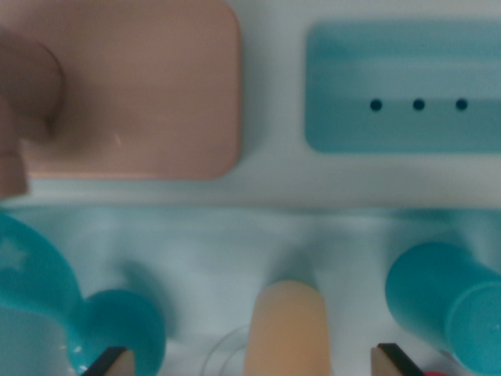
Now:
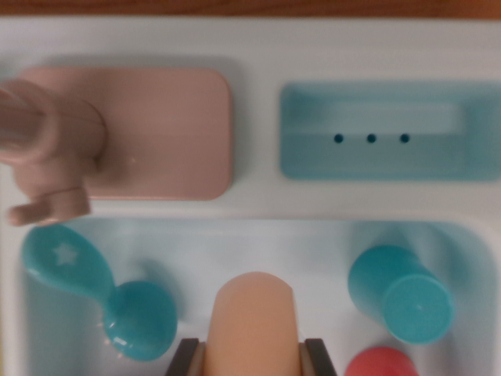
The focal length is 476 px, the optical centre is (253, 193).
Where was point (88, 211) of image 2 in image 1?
[27, 190]
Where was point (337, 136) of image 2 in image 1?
[374, 102]
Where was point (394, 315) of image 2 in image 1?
[460, 337]
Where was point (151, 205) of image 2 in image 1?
[128, 187]
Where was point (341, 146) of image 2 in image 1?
[380, 114]
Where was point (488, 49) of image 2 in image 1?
out of view
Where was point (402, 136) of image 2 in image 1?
[459, 102]
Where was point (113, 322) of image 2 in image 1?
[79, 345]
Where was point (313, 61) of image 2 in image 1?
out of view
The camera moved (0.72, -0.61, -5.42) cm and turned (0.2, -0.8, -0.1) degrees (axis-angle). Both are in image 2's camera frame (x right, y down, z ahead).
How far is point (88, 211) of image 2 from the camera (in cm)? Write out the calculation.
Match in image 1: (27, 190)
Lens distortion: small
With the camera's turn undone = (27, 190) rotated by (-0.2, 0.8, 0.1) degrees = (35, 191)
Parallax in x = 35 − 88 = -53 px
Pixels from centre = 35 − 253 = -218 px
Depth = (focal length × move right − pixels from centre × move ahead) ÷ parallax = (476 × 0.72 − (-218) × (-5.42)) ÷ (-53) = (342.72 − 1181.56) ÷ (-53) = -838.84 ÷ (-53) = 15.8 cm
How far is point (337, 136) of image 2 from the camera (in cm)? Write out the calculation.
Match in image 1: (374, 102)
Lens distortion: small
With the camera's turn undone = (374, 102) rotated by (-0.2, 0.8, 0.1) degrees = (381, 104)
Parallax in x = 381 − 337 = 44 px
Pixels from centre = 381 − 253 = 128 px
Depth = (focal length × move right − pixels from centre × move ahead) ÷ parallax = (476 × 0.72 − 128 × (-5.42)) ÷ 44 = (342.72 − (-693.76)) ÷ 44 = 1036.48 ÷ 44 = 23.6 cm
